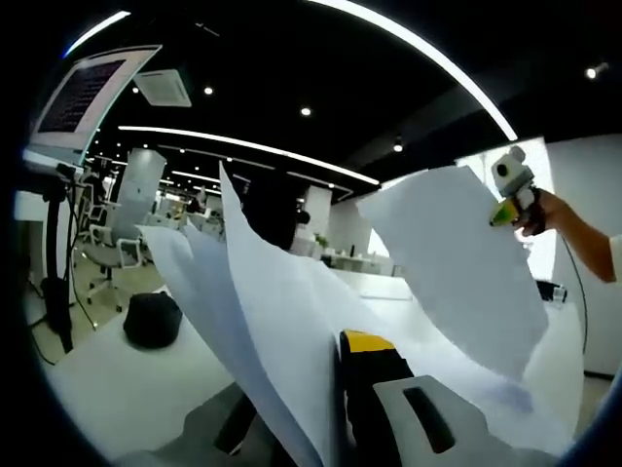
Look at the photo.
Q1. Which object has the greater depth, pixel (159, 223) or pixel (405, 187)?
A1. That's pixel (159, 223).

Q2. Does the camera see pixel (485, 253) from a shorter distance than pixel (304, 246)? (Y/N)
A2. Y.

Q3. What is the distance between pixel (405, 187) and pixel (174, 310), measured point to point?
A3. Around 29.1 cm, point to point.

